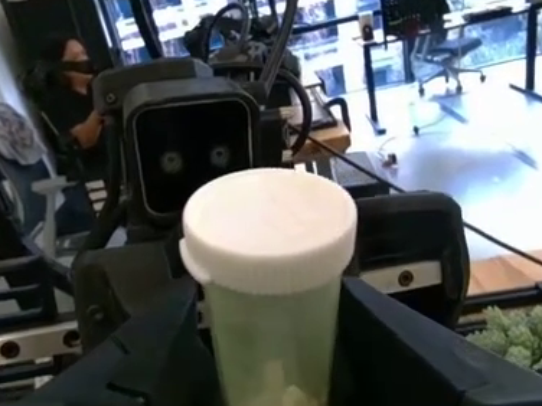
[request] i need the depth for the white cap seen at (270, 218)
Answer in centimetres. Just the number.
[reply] 7.4
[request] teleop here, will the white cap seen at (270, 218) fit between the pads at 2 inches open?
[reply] yes
